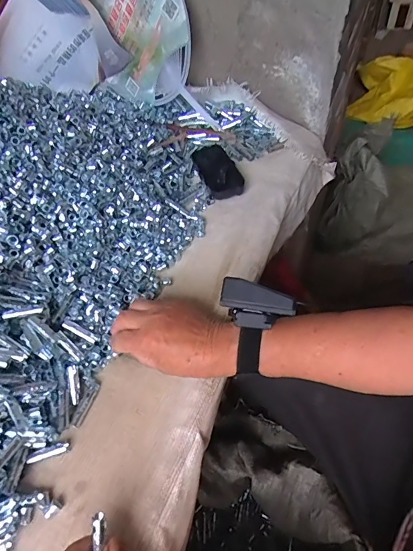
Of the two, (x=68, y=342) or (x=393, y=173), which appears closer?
(x=68, y=342)

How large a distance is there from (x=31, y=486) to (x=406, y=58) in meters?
1.974

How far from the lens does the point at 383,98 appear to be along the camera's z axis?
5.324 feet

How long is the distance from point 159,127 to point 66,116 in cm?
15.9

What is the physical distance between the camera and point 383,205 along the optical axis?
3.708 ft

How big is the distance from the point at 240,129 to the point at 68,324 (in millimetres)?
416

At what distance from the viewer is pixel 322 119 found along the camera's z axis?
630mm

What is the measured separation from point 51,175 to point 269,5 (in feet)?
1.219

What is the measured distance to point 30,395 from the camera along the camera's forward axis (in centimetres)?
38.5

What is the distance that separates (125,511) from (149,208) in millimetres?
352

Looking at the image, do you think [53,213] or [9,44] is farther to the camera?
[9,44]

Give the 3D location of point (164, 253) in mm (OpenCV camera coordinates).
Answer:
(-55, -29, 501)

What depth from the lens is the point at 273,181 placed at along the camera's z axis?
1.829ft

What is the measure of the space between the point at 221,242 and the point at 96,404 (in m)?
0.244

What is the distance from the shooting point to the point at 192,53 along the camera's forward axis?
597mm

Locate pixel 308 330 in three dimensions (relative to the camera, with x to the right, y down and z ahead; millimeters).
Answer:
(96, 51, 359)

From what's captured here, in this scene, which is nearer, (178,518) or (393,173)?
(178,518)

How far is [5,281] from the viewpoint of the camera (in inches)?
16.46

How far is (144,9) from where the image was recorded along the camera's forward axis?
0.564 m

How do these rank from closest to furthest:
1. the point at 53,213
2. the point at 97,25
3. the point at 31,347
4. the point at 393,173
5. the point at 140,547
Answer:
the point at 140,547 → the point at 31,347 → the point at 53,213 → the point at 97,25 → the point at 393,173

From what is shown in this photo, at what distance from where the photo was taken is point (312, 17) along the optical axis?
515mm

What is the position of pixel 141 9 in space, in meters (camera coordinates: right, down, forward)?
(-0.096, -0.393, 0.567)

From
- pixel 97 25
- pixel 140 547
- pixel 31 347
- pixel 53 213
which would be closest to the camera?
pixel 140 547
